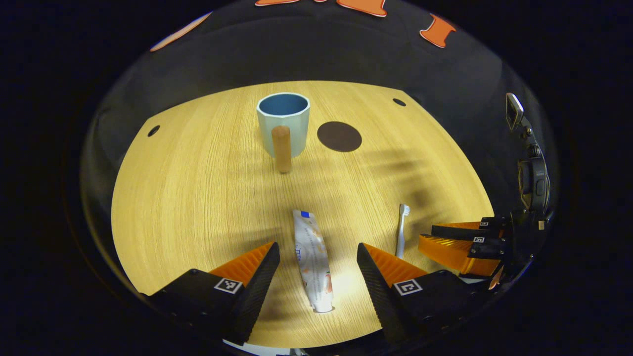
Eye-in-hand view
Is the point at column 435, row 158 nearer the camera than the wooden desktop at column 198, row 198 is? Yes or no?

No

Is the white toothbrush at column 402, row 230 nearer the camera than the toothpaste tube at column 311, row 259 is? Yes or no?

No

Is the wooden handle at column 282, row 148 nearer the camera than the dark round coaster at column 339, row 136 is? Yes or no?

Yes

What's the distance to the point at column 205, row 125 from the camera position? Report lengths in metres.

0.291 metres

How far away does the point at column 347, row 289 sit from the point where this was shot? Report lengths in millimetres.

163 millimetres

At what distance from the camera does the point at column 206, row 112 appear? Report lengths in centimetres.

32.1 centimetres

